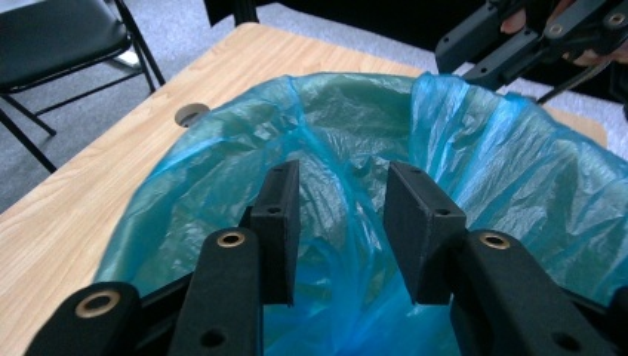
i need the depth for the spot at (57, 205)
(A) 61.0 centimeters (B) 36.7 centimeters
B
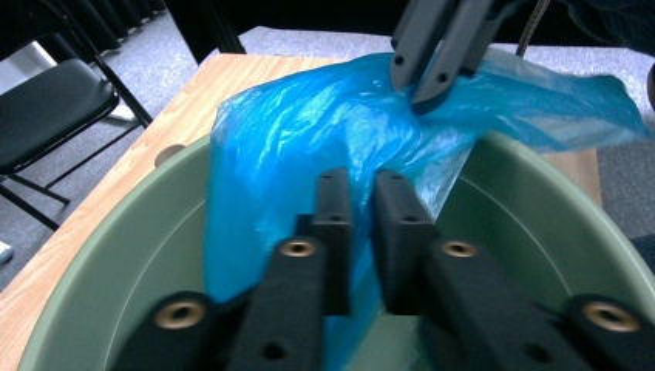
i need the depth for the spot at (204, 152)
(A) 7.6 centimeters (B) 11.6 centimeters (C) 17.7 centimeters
C
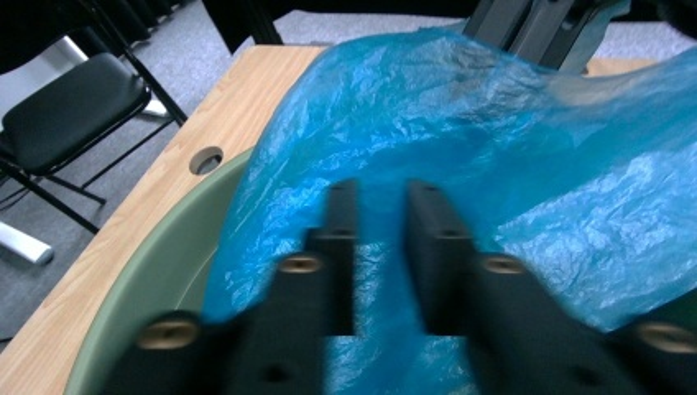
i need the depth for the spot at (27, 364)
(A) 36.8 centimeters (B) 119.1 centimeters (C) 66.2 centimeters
A
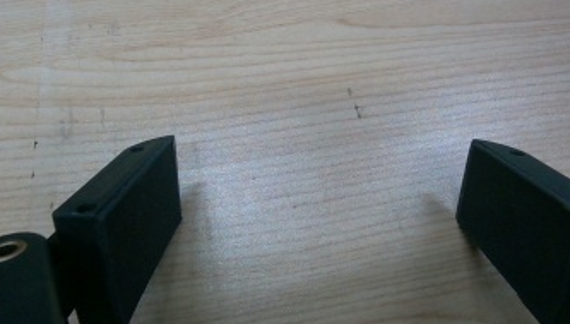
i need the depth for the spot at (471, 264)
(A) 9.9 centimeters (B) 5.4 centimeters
A
